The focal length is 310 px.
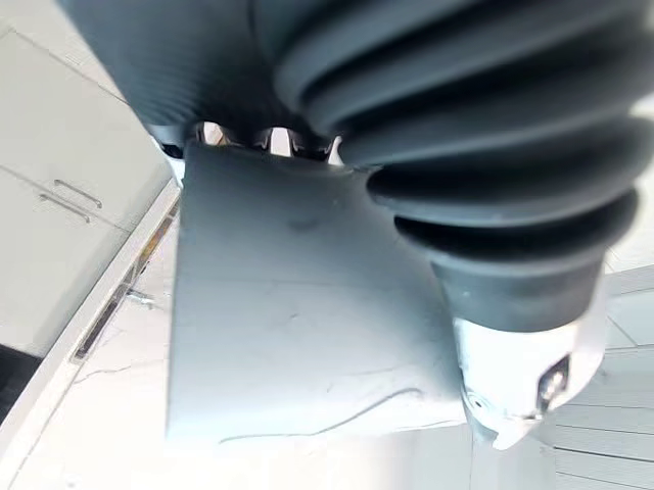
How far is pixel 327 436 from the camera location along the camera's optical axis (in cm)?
8.8

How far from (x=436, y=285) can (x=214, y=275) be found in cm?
5.8

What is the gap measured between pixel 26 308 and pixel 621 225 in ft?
3.907

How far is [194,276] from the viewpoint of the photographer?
0.074 meters

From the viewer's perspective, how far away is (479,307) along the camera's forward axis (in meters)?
0.068

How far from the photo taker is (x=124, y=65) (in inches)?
2.74

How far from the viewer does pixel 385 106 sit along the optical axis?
61 millimetres

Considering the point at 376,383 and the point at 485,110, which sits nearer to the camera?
the point at 485,110

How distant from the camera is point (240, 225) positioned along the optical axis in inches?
3.15

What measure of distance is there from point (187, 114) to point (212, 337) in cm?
5.8

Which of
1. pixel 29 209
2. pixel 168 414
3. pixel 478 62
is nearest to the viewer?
pixel 478 62

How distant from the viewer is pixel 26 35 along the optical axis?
0.887 metres

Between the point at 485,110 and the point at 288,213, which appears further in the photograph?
the point at 288,213

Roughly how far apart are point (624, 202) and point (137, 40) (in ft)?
0.315

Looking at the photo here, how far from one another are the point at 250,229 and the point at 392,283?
0.042 meters

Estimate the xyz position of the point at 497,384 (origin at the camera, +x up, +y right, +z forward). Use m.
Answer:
(-0.033, 0.041, 0.079)

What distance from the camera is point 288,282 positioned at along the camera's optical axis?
0.265ft

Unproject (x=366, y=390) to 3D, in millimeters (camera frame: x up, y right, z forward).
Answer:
(-37, 8, 83)

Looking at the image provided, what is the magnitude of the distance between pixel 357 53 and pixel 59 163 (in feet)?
3.887

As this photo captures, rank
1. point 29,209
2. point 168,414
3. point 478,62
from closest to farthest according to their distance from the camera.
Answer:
point 478,62 < point 168,414 < point 29,209

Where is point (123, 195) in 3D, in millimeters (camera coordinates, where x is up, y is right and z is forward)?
(182, -663, 976)

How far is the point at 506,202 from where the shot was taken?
0.052m

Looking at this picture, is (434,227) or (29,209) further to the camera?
(29,209)
